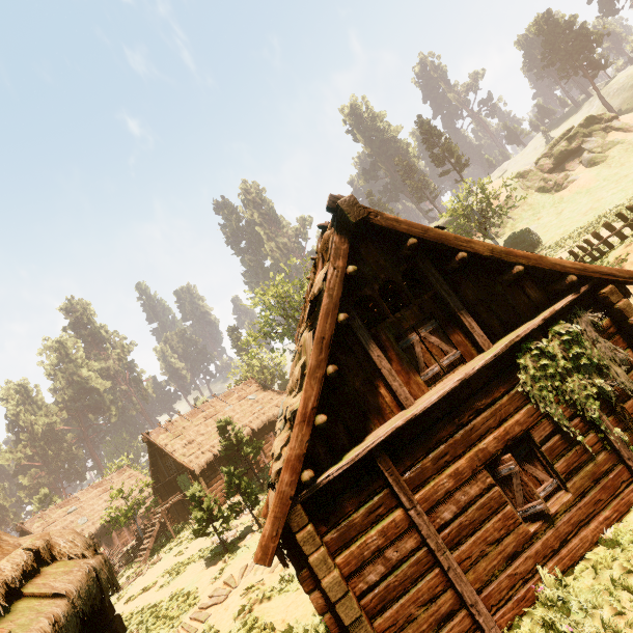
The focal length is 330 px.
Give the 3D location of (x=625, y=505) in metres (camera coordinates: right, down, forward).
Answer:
(5.67, 3.48, 6.19)

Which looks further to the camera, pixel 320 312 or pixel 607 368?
pixel 607 368

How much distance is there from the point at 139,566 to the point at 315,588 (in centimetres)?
2279

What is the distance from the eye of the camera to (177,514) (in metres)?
28.2

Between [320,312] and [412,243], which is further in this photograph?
[412,243]

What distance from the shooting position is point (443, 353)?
22.8ft

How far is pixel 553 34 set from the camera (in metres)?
61.6

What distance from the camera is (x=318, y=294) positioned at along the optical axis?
21.4ft

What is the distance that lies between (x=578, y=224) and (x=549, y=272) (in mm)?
33171

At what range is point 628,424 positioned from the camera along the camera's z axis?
6520 mm

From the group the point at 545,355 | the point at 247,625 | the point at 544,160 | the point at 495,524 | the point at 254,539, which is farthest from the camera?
the point at 544,160

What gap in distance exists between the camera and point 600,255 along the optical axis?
17970mm

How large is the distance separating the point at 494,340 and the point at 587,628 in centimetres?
457

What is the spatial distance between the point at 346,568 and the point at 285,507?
1.41 metres

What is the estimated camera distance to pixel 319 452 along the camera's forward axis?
6178mm

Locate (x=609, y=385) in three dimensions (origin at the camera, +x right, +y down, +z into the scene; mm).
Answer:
(5865, 1379, 6730)

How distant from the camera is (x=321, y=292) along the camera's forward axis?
6695mm

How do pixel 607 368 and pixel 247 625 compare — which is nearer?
pixel 607 368

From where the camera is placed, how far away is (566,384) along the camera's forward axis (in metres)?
6.57

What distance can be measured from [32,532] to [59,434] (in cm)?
4404

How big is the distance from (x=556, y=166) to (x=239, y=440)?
169 feet

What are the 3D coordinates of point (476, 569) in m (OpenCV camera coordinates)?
(2.71, 4.28, 5.68)

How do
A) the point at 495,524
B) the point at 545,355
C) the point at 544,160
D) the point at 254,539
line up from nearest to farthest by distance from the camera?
the point at 495,524 < the point at 545,355 < the point at 254,539 < the point at 544,160
